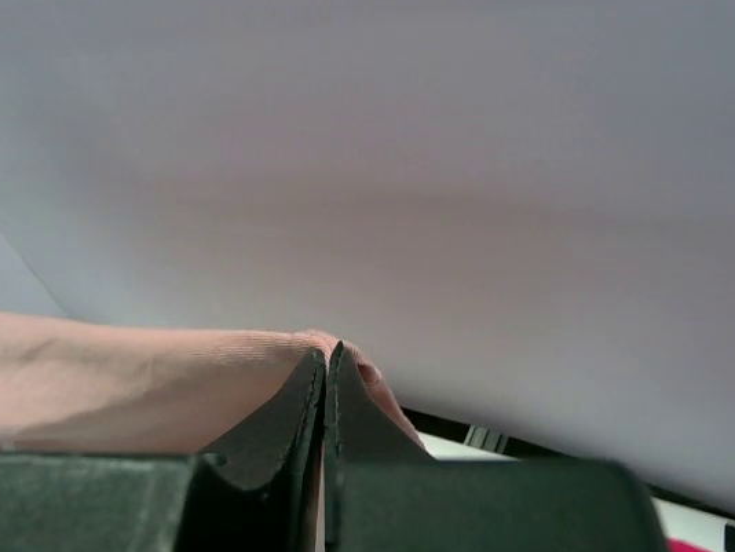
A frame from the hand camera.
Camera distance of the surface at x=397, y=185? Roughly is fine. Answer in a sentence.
From where the picture was taken, the surface at x=397, y=185 is about 48 centimetres away.

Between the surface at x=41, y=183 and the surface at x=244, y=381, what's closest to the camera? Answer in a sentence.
Out of the surface at x=41, y=183 and the surface at x=244, y=381, closest to the camera is the surface at x=244, y=381.

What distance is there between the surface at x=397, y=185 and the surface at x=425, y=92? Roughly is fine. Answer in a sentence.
Between the surface at x=397, y=185 and the surface at x=425, y=92, the distance is 9 centimetres.

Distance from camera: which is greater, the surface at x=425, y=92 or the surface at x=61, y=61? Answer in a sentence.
Comparing the surface at x=61, y=61 and the surface at x=425, y=92, the more distant object is the surface at x=61, y=61.

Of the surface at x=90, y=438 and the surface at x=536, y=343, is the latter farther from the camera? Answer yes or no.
Yes.

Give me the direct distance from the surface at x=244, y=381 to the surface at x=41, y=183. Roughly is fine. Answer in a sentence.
As the crow flies, the surface at x=244, y=381 to the surface at x=41, y=183 is 71 centimetres.

